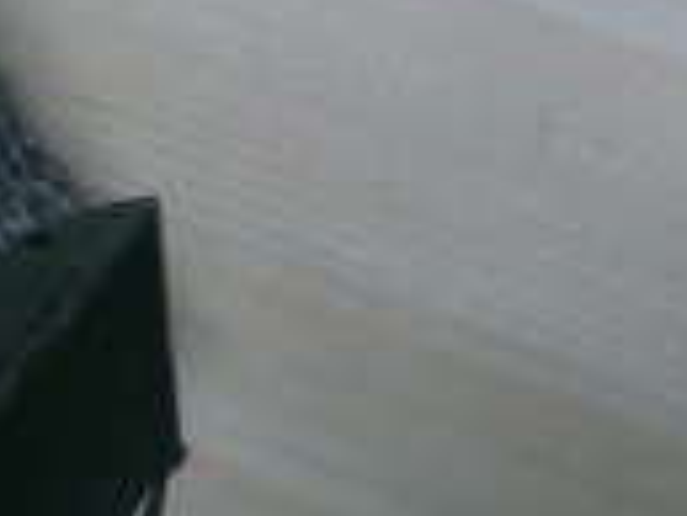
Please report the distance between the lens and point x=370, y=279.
167 millimeters
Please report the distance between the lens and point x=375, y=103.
176 millimeters
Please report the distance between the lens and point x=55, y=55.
187 millimeters
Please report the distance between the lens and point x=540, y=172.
169 millimeters
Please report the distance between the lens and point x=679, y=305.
159 millimeters
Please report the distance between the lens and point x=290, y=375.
165 millimeters
